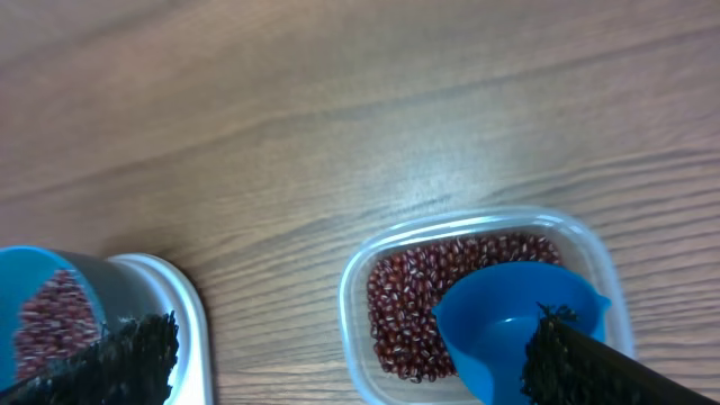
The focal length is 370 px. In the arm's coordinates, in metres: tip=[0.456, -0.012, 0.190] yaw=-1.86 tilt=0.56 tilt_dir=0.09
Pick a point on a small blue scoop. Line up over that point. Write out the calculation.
Small blue scoop: pixel (488, 314)
Where the gripper would land: (410, 271)
Offset right in the image ≈ 0.050 m
Offset up in the image ≈ -0.026 m
Image right, in the arm's axes = (cos(yaw), sin(yaw)) = (cos(-1.86), sin(-1.86)) = (-0.285, -0.958)
Image up, in the arm's axes = (-sin(yaw), cos(yaw)) = (0.958, -0.285)
Move = offset right · image right + offset up · image up = 0.050 · (-0.285, -0.958) + (-0.026) · (0.958, -0.285) = (-0.039, -0.040) m
New position = tip + move = (0.456, -0.012) + (-0.039, -0.040) = (0.417, -0.052) m
Length of the move = √((-0.039)² + (-0.040)²) = 0.056 m
Lined up before moving (within 0.02 m)? 0.056 ≥ 0.02, so no
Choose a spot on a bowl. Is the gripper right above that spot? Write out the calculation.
Bowl: pixel (380, 387)
Where the gripper would land: (410, 271)
Offset right in the image ≈ -0.017 m
Offset up in the image ≈ -0.070 m
Image right, in the arm's axes = (cos(yaw), sin(yaw)) = (cos(-1.86), sin(-1.86)) = (-0.285, -0.958)
Image up, in the arm's axes = (-sin(yaw), cos(yaw)) = (0.958, -0.285)
Move = offset right · image right + offset up · image up = -0.017 · (-0.285, -0.958) + (-0.070) · (0.958, -0.285) = (-0.062, 0.036) m
New position = tip + move = (0.456, -0.012) + (-0.062, 0.036) = (0.394, 0.024) m
Length of the move = √((-0.062)² + 0.036²) = 0.072 m
Lined up (within 0.02 m)? 0.072 ≥ 0.02, so no
